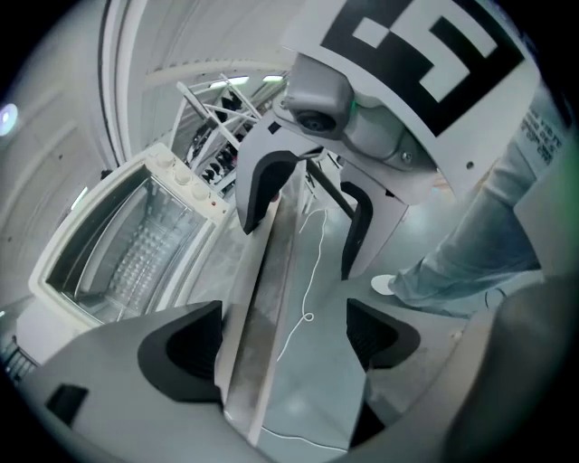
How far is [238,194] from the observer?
0.412 feet

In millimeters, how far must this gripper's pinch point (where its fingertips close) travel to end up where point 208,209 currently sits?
334

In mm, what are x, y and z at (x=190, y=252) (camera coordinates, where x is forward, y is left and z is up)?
(280, 230, -48)

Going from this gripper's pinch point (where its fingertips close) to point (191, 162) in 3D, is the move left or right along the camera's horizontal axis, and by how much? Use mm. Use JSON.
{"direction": "left", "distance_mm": 1214}

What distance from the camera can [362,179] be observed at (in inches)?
3.67

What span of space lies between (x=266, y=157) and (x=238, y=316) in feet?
0.392

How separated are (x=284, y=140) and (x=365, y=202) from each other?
0.081 m

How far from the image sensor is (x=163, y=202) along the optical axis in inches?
11.55

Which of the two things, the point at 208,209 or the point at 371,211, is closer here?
the point at 371,211

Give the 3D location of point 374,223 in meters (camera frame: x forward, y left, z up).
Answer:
(0.100, -0.069, 0.007)

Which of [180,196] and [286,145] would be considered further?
[180,196]

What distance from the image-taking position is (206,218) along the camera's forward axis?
0.326 metres

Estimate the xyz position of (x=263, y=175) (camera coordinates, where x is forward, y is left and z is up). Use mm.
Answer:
(115, 22, 50)

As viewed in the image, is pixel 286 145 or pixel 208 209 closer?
pixel 286 145

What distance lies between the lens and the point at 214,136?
0.997m

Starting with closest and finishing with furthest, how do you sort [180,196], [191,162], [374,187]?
[374,187] → [180,196] → [191,162]

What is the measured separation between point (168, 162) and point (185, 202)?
0.112 m

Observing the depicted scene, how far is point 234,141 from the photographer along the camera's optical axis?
3.434 feet

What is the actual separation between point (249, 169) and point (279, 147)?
33 millimetres

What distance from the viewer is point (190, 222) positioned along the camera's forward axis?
1.118 feet

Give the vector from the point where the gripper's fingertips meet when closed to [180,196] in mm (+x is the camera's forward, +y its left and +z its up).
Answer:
(168, 271, 140)

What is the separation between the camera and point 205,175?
2.457 meters

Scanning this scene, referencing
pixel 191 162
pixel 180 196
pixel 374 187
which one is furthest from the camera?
pixel 191 162

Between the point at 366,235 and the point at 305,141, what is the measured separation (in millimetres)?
90

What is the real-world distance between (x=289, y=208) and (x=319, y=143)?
87mm

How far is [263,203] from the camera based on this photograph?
0.131m
